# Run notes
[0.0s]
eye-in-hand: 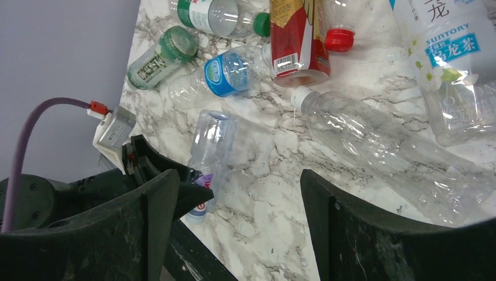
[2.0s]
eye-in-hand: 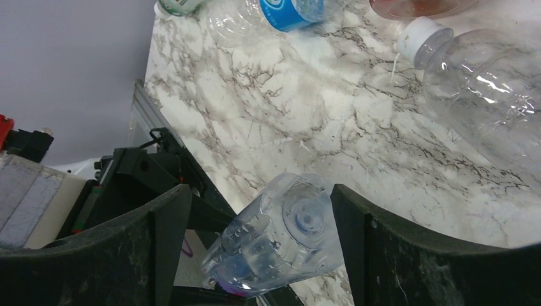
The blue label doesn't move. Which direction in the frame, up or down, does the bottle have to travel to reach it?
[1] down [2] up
[2] up
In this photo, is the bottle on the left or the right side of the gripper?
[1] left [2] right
[2] right
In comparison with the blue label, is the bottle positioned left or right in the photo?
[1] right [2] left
[1] right
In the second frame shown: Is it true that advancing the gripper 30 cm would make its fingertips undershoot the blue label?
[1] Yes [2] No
[2] No
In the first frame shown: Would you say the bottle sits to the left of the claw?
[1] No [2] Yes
[1] No
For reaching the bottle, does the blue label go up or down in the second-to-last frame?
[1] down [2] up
[1] down
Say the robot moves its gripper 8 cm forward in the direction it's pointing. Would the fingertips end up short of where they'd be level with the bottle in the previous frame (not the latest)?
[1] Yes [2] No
[2] No
